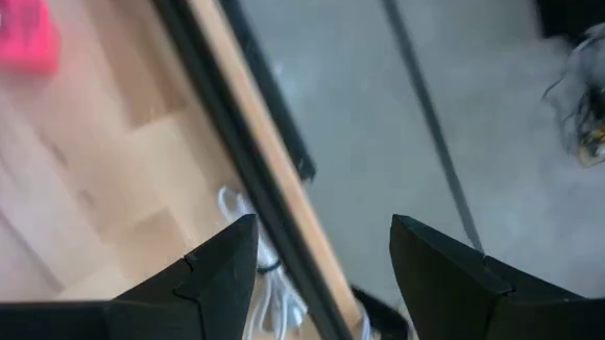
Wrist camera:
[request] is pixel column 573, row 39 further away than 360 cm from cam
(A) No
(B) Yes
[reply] (A) No
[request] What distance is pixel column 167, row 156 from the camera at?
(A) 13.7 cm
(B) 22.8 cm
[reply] (B) 22.8 cm
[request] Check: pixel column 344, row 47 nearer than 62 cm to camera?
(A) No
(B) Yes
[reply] (A) No
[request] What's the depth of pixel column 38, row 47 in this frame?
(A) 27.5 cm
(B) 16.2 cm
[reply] (B) 16.2 cm
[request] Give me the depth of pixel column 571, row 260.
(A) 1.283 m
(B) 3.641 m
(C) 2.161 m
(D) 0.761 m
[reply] (C) 2.161 m
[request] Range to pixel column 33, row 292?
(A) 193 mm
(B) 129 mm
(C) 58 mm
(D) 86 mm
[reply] (A) 193 mm
